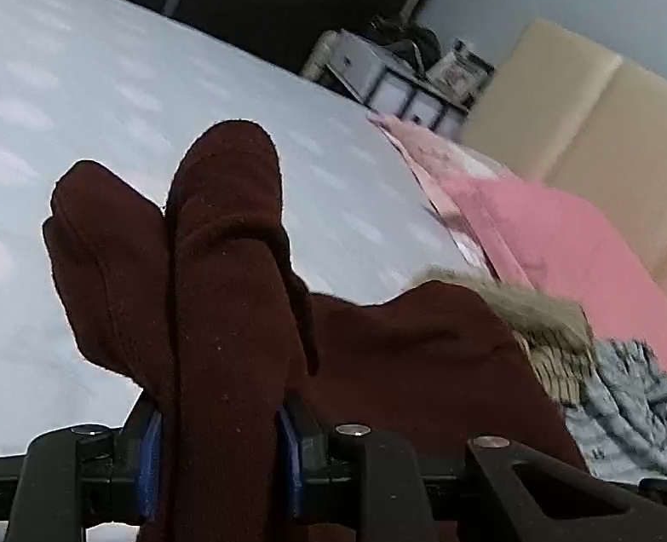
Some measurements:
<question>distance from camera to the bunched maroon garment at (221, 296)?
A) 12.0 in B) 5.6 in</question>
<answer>B) 5.6 in</answer>
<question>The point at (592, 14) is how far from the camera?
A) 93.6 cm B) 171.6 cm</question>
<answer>B) 171.6 cm</answer>
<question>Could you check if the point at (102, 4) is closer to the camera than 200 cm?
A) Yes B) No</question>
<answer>A) Yes</answer>
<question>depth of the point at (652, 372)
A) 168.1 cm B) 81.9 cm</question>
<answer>B) 81.9 cm</answer>
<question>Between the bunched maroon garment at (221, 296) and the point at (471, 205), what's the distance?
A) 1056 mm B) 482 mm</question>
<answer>A) 1056 mm</answer>
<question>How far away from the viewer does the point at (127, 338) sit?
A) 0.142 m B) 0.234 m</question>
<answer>A) 0.142 m</answer>
